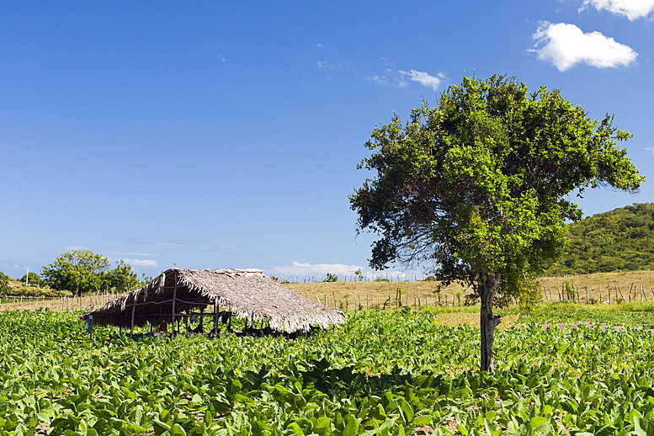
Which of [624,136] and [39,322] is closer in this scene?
[624,136]

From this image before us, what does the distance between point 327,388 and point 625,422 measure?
4539 millimetres

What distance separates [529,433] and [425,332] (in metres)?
15.0

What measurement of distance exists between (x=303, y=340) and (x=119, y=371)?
8.01m

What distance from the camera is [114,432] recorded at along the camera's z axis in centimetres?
554

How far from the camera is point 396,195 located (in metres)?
10.5

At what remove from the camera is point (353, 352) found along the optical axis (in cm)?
1372

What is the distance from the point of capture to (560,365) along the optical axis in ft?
38.2

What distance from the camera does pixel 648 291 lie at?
146 ft

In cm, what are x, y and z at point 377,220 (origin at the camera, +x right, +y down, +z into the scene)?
(106, 6, 1107)

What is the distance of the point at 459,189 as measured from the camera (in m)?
9.70

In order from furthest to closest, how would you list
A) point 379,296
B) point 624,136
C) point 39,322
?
point 379,296, point 39,322, point 624,136

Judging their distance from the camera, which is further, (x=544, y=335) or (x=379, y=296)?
(x=379, y=296)

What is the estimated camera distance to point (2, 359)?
13257 mm

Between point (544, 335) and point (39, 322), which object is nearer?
point (544, 335)

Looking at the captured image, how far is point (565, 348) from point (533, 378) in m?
6.26

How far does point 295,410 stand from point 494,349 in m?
8.34

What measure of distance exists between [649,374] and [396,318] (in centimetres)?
1911

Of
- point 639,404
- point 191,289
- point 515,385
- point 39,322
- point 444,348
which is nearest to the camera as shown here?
point 639,404

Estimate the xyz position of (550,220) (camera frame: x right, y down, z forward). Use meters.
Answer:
(4.13, 0.06, 9.61)

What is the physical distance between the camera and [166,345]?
1689cm

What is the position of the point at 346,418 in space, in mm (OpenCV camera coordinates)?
(233, 2374, 6241)

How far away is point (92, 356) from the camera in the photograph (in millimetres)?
13905
